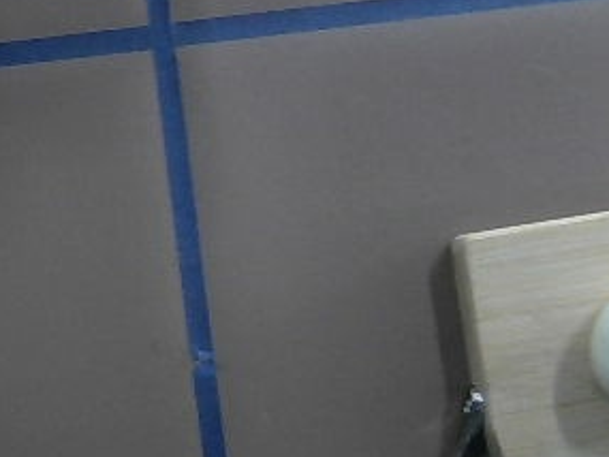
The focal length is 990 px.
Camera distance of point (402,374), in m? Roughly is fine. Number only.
0.42
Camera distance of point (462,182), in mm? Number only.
430
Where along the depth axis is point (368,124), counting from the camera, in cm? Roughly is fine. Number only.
43
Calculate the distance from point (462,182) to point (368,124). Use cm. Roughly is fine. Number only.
5
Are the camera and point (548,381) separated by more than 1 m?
No.
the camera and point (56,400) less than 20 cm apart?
No.
